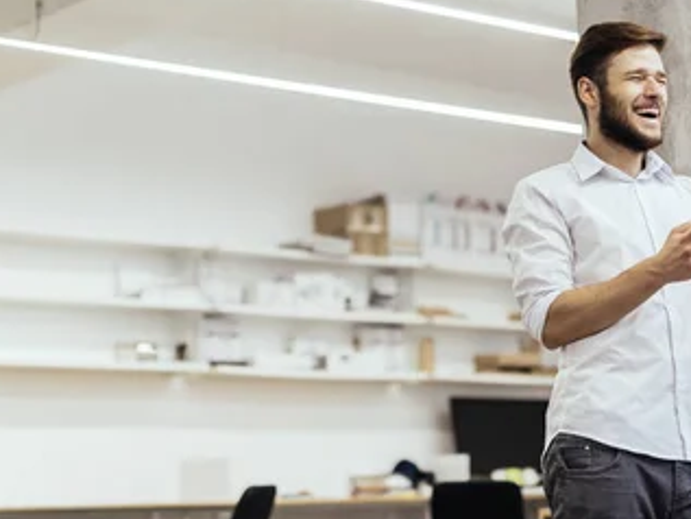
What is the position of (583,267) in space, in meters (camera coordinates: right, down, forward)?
(0.43, 0.01, 2.85)

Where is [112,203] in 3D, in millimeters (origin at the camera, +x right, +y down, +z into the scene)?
(-1172, -281, 7953)

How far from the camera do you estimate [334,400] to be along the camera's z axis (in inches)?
337

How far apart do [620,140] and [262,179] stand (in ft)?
18.6

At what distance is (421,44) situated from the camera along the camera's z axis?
837 centimetres

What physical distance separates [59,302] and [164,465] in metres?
1.03

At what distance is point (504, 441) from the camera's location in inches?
351

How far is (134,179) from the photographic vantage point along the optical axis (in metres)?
8.03

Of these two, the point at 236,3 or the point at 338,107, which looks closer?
the point at 236,3

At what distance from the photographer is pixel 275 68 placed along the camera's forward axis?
8493 millimetres

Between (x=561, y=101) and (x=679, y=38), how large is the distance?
586 centimetres

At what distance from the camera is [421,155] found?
909 cm

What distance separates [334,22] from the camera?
7947 millimetres

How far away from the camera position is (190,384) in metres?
8.07

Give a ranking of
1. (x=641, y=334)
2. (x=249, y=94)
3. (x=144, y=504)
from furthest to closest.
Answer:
(x=249, y=94), (x=144, y=504), (x=641, y=334)

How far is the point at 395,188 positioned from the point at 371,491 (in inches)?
69.0

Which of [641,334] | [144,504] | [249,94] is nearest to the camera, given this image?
[641,334]

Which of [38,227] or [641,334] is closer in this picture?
[641,334]

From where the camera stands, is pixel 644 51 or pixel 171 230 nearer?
pixel 644 51

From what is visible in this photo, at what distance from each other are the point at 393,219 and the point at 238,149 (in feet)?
3.07

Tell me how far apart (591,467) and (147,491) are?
5436mm

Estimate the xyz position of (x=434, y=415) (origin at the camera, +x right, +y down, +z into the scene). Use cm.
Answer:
(51, 88, 894)

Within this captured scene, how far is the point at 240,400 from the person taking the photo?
8.22m
